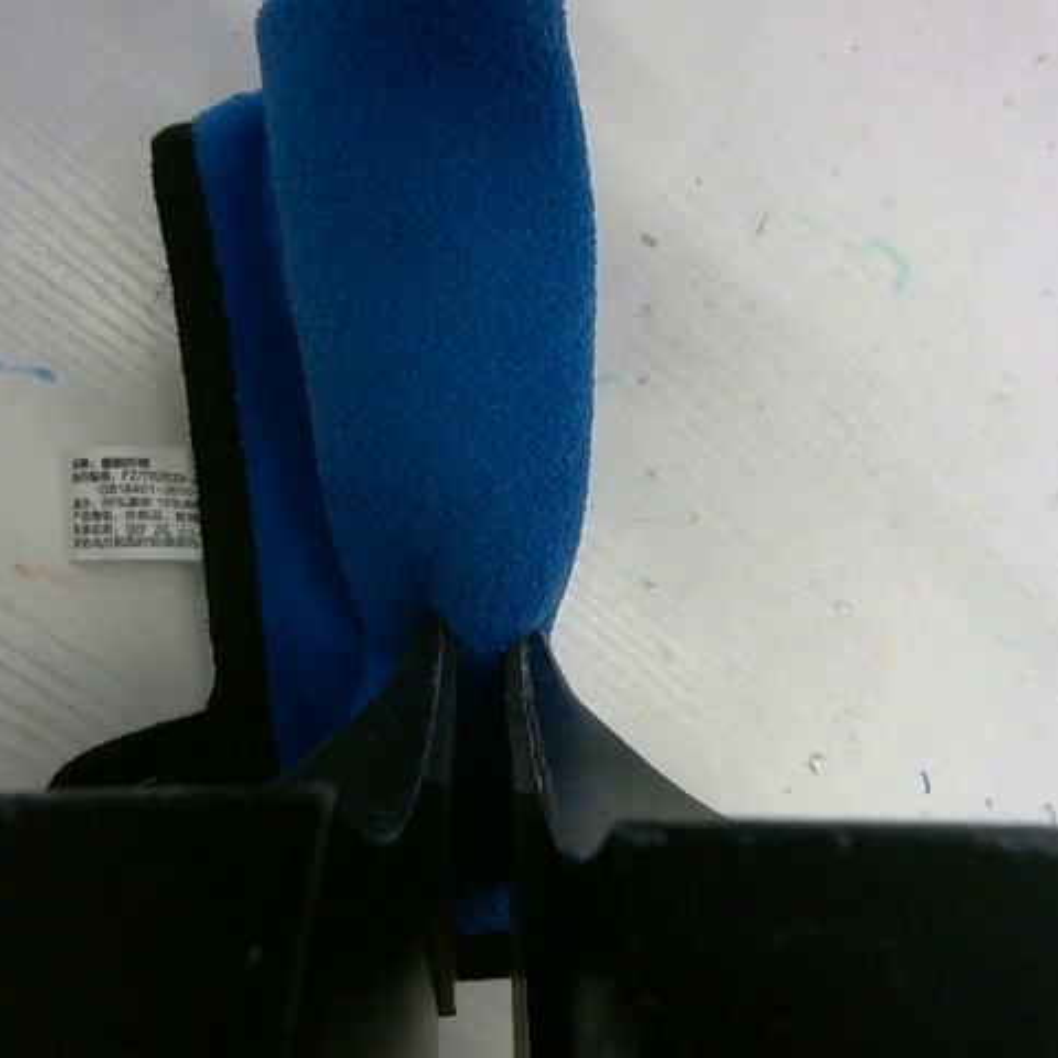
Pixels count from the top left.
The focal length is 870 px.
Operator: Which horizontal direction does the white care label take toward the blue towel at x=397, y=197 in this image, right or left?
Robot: right
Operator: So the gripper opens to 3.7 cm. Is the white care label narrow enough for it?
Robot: yes
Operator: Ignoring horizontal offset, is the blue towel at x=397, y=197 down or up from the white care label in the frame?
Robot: up
